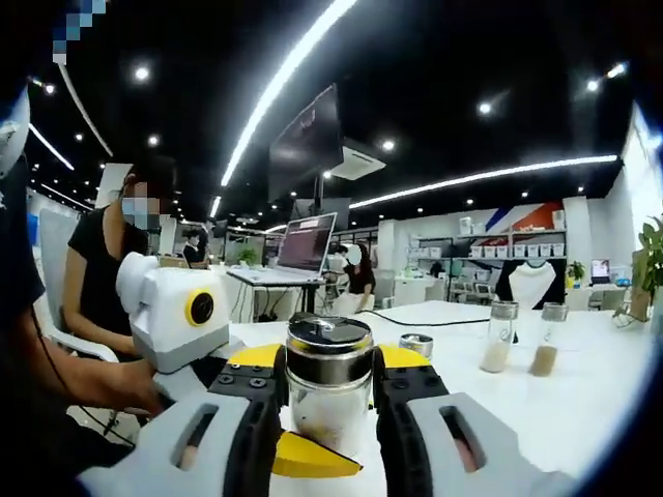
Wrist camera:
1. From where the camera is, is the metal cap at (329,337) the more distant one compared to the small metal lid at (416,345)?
No.
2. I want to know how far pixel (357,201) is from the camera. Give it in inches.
Roughly 207.8 inches.
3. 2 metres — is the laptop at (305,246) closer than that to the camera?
Yes.
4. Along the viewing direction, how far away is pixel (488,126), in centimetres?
I'd say 208.1 centimetres.
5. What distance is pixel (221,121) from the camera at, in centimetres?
The depth is 253.5 centimetres.
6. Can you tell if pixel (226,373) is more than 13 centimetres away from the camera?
No.
